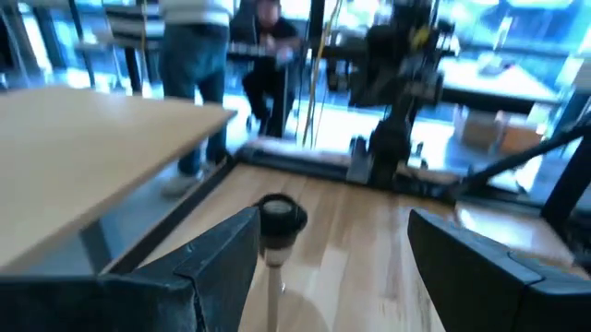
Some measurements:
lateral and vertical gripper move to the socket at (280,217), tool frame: 1.0in left / 2.6in down.
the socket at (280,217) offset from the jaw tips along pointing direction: 4.7in.
